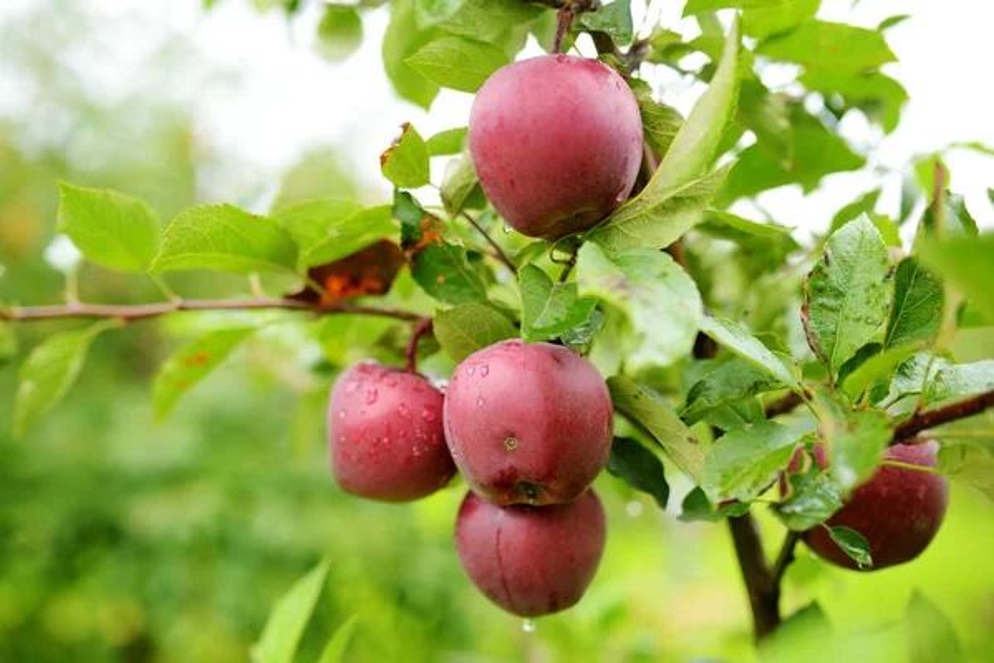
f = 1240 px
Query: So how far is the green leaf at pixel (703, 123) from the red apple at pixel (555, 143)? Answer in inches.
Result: Straight line: 2.4 in.
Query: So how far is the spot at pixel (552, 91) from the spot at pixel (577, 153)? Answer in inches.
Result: Straight line: 1.0 in.
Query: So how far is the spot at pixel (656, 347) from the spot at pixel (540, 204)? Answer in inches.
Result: Straight line: 4.2 in.
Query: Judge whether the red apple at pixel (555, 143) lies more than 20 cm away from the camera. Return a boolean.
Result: True
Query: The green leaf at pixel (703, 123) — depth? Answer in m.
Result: Approximately 0.462 m.
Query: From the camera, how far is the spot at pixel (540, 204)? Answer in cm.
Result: It's about 49.9 cm away.
